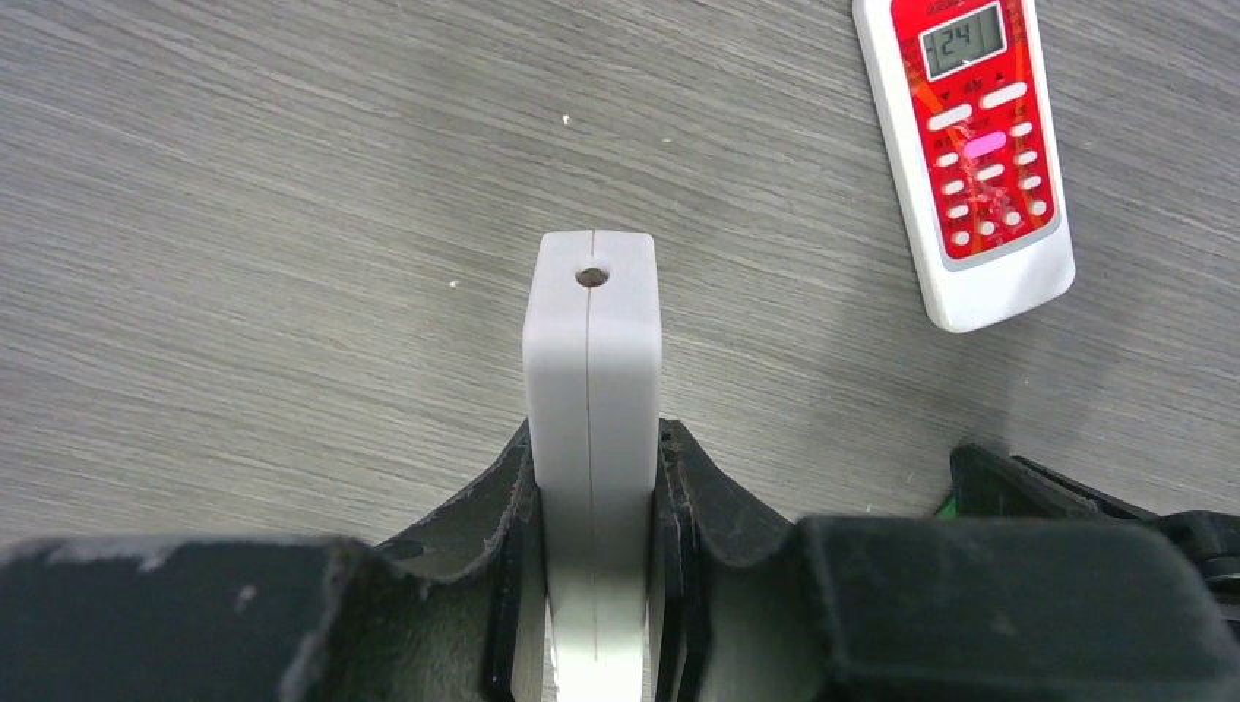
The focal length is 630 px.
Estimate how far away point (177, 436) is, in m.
0.251
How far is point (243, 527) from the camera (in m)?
0.266
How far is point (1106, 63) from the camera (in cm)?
22.7
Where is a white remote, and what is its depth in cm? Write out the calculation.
Pixel: (954, 50)
Endpoints: (892, 170), (1054, 131)
Size in pixels = sqrt((1054 - 892)^2 + (170 - 131)^2) = 167 px
True size: about 5.6 cm
Distance from the camera = focal length * true size / size in pixels = 630 * 5.6 / 167 = 21.1 cm
